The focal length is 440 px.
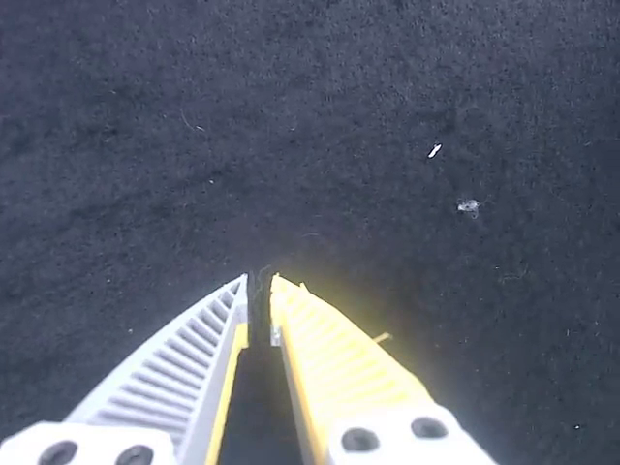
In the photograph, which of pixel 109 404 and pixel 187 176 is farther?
pixel 187 176

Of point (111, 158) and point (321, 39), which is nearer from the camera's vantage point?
point (111, 158)

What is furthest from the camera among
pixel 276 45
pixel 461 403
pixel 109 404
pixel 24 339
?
pixel 461 403

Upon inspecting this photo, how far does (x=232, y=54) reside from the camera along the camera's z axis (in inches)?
6.21

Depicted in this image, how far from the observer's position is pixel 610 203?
21.5cm

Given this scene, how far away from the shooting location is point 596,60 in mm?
213

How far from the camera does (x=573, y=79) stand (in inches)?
8.20

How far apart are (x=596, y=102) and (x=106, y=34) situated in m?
0.218

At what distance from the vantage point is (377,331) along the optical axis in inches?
6.84

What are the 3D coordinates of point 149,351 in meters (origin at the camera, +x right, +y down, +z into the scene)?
(-0.033, 0.027, 0.096)

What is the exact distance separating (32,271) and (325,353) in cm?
9.7

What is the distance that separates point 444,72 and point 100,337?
0.166 metres

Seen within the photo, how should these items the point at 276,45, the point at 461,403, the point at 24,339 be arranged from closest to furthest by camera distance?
the point at 24,339, the point at 276,45, the point at 461,403

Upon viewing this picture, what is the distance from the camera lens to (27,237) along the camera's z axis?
0.450 feet

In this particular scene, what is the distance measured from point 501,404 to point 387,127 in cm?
13.0

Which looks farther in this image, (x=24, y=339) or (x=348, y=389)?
(x=24, y=339)

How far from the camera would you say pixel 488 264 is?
0.192m

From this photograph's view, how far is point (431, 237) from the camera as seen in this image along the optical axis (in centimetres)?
18.3

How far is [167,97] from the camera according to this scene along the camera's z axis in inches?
5.93

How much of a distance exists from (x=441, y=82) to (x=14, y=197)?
0.535ft

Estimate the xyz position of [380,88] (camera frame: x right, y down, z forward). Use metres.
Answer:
(0.032, -0.055, 0.176)

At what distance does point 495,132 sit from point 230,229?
0.124 meters

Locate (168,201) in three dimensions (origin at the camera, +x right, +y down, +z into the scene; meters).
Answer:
(-0.044, -0.009, 0.150)
